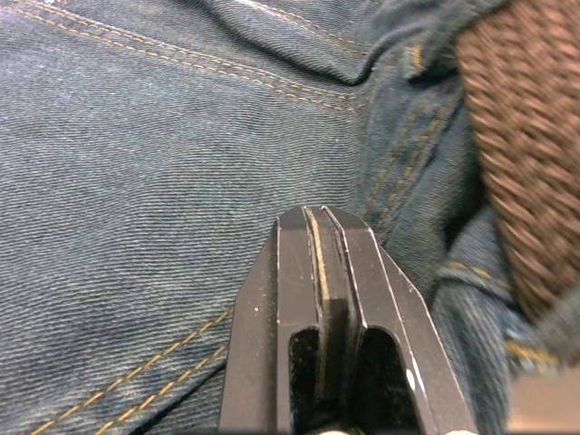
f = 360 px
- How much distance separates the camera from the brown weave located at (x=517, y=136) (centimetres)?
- From the lens, the brown weave located at (x=517, y=136) is about 7.4 centimetres away.
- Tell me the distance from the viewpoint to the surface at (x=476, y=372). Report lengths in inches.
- In this image, the depth of the surface at (x=476, y=372) is roughly 2.5 inches.
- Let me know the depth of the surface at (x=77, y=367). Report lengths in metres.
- The surface at (x=77, y=367) is at a depth of 0.073 metres.
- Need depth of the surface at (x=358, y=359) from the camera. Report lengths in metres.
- The surface at (x=358, y=359) is at a depth of 0.060 metres.
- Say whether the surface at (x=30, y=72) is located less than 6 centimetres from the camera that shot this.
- no
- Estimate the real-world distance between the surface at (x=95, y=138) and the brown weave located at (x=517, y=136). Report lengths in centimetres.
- Going straight from the surface at (x=95, y=138) to the brown weave located at (x=517, y=136) covers 11.2 centimetres.
